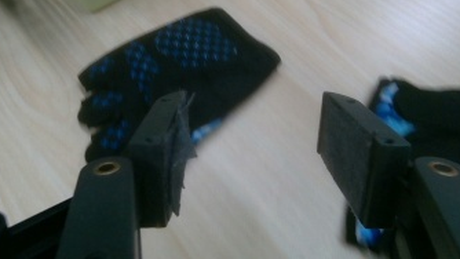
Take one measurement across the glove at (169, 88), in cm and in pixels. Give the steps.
Actual size ≈ 12.6 cm
Edge pixels: (86, 125), (266, 46)
Apparent size = √((266 − 86)² + (125 − 46)²) = 197 px
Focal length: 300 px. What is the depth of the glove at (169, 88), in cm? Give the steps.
Distance = focal length × actual size ÷ apparent size = 300 × 12.6 ÷ 197 = 19.2 cm
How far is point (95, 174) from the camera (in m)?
0.066
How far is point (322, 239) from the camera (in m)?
0.153
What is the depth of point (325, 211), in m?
0.160
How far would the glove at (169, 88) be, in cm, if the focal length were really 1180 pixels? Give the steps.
Distance = focal length × actual size ÷ apparent size = 1180 × 12.6 ÷ 197 = 75.5 cm
